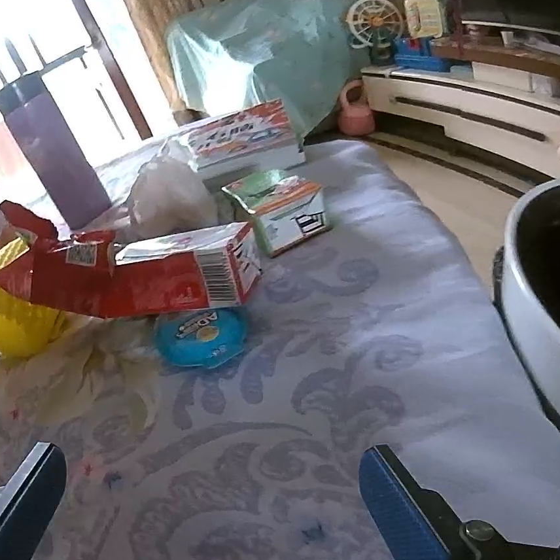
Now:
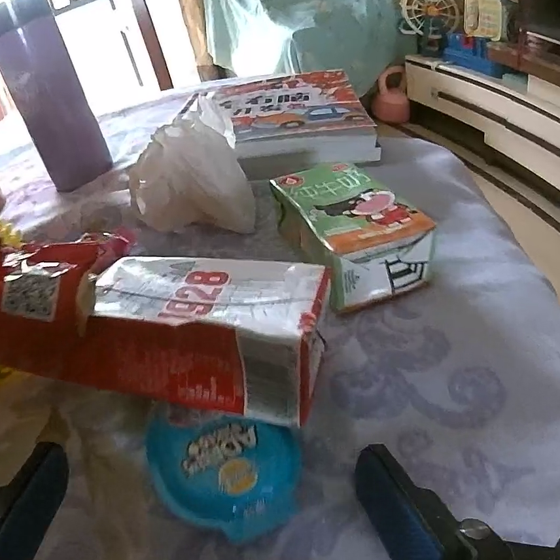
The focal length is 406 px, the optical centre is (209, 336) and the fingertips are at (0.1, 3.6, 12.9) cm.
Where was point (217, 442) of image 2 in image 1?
[195, 322]
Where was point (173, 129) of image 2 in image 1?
[152, 164]
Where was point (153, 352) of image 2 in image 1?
[153, 281]
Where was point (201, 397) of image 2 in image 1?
[184, 301]
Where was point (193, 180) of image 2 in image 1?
[170, 197]
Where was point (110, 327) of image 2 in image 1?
[127, 269]
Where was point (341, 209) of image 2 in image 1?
[265, 193]
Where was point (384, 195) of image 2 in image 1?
[292, 179]
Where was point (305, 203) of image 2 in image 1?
[242, 195]
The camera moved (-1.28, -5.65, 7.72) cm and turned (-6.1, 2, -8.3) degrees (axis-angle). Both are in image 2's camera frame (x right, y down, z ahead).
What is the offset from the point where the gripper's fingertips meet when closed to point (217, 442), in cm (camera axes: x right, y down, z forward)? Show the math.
Same point in image 1: (195, 322)
Lens distortion: small
Corrected for the turn = (195, 322) rotated by (6.1, -2, 8.3) degrees = (186, 276)
Parallax in y = 276 − 442 = -166 px
Pixels from centre = 276 − 336 = -60 px
Depth = (focal length × move down − pixels from centre × move ahead) ÷ parallax = (406 × (-5.65) − (-60) × 7.72) ÷ (-166) = (-2293.9 − (-463.2)) ÷ (-166) = -1830.7 ÷ (-166) = 11.0 cm
Right of the camera = (x − centre x) × depth ÷ focal length = (217 − 209) × 11.0 ÷ 406 = 0.2 cm
Down from the camera = (y − centre y) × depth ÷ focal length = (442 − 336) × 11.0 ÷ 406 = 2.9 cm
Offset = (right, down, depth) − fingertips = (0.2, 2.9, 11.0) − (0.1, 3.6, 12.9) = (0.1, -0.7, -1.9) cm
If I closed now, would that point be between the fingertips? maybe
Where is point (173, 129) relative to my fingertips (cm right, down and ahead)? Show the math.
Same point in image 1: (152, 164)
Lens distortion: noticeable, but triangulation still works here
Corrected for the turn = (152, 164) rotated by (6.1, -2, 8.3) degrees = (164, 102)
Parallax in y = 102 − 129 = -27 px
Pixels from centre = 102 − 336 = -234 px
Depth = (focal length × move down − pixels from centre × move ahead) ÷ parallax = (406 × (-5.65) − (-234) × 7.72) ÷ (-27) = (-2293.9 − (-1806.48)) ÷ (-27) = -487.42 ÷ (-27) = 18.1 cm
Right of the camera ≈ -1.7 cm
Down from the camera ≈ -10.2 cm
Offset = (right, down, depth) − fingertips = (-1.7, -10.2, 18.1) − (0.1, 3.6, 12.9) = (-1.8, -13.8, 5.2) cm
If I closed now, would that point be between the fingertips? no
